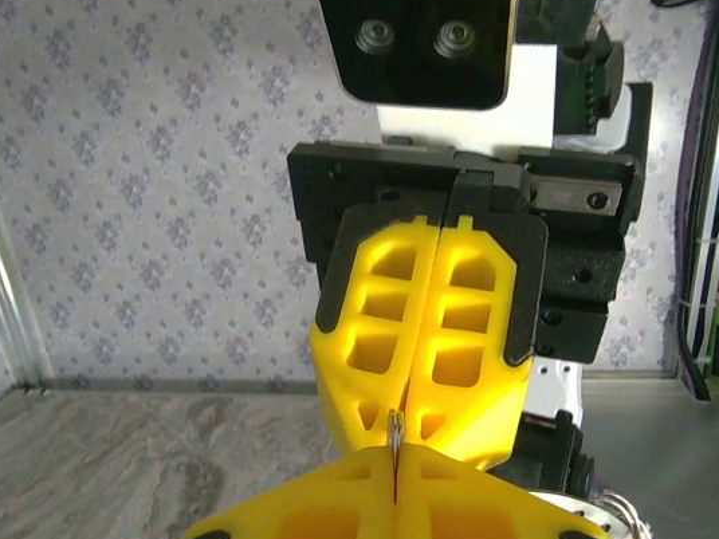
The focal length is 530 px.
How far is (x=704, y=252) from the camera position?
63.5 cm

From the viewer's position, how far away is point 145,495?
588 millimetres

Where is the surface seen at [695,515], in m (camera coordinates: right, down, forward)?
(0.329, 0.241, 0.489)

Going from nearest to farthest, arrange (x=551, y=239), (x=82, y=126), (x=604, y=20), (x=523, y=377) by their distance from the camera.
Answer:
(x=523, y=377) < (x=551, y=239) < (x=604, y=20) < (x=82, y=126)

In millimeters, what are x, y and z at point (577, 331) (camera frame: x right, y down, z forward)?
(70, 20, 164)

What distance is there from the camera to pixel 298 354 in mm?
822

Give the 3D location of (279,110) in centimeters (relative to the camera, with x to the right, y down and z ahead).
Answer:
(-10.5, -20.9, 70.4)

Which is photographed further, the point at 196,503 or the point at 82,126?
the point at 82,126

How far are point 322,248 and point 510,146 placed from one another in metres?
0.07

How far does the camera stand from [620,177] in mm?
146

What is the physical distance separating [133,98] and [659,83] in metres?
0.68

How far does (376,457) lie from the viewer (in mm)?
83

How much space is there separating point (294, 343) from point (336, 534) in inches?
29.73

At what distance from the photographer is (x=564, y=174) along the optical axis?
0.495 ft

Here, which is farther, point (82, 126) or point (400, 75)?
point (82, 126)

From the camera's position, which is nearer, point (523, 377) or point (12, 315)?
point (523, 377)

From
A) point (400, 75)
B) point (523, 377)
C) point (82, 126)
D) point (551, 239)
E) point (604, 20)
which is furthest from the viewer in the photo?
point (82, 126)

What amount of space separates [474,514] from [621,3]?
692mm

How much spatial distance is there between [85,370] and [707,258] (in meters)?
0.96

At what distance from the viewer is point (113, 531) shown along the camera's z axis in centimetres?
54.1

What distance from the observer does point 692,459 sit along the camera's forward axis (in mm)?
560

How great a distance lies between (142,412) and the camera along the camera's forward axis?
74.9 centimetres

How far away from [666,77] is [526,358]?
0.65m
